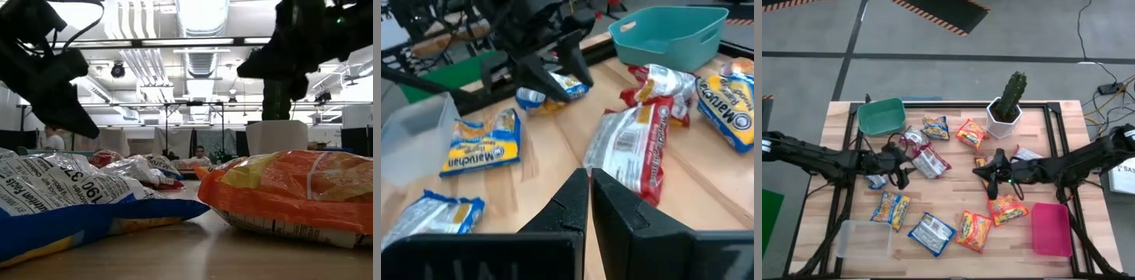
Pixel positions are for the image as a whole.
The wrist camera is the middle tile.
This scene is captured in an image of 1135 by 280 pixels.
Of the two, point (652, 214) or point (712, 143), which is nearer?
point (652, 214)

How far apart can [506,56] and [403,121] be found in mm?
345

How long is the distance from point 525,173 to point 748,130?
0.953 ft

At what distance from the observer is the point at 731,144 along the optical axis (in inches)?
12.34

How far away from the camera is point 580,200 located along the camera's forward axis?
76mm

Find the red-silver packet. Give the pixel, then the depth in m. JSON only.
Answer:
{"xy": [629, 151], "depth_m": 0.305}

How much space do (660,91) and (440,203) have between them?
33.7 cm

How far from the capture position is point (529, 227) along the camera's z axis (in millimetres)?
61

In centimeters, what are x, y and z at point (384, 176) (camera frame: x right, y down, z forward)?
(-30.0, 6.1, 41.6)

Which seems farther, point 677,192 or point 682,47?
point 682,47

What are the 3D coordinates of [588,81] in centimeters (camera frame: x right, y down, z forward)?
(2.9, -8.1, 35.4)

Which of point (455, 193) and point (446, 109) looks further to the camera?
point (446, 109)

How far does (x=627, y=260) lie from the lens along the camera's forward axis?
0.06 m

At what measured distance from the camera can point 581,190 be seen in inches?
3.23

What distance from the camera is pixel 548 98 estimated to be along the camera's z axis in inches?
18.46

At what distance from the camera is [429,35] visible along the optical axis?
4.819ft

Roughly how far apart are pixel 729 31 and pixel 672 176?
2.71m

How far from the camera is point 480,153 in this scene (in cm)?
39.3
